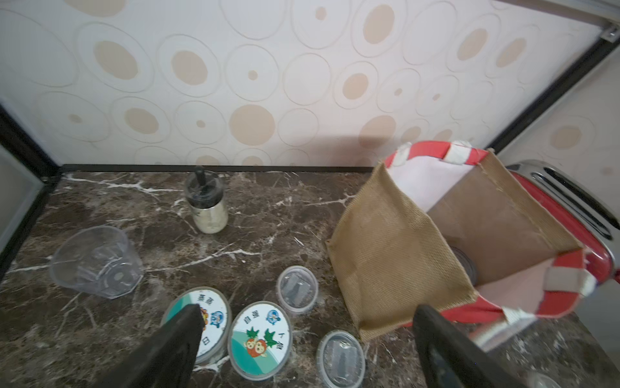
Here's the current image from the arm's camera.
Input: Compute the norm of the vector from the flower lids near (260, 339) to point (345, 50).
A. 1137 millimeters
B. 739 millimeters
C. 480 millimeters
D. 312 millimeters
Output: C. 480 millimeters
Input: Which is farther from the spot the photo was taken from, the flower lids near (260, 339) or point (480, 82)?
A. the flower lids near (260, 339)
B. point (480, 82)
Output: B. point (480, 82)
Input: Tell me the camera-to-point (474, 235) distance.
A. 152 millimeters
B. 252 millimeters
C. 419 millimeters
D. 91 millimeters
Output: C. 419 millimeters
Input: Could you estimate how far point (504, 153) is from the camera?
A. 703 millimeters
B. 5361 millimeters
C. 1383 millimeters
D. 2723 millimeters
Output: A. 703 millimeters
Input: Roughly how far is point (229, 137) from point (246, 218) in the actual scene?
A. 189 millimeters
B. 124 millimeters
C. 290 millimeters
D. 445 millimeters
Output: A. 189 millimeters
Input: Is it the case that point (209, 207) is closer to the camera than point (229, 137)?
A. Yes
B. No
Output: A. Yes
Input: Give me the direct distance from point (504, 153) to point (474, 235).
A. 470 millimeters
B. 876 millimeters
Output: A. 470 millimeters
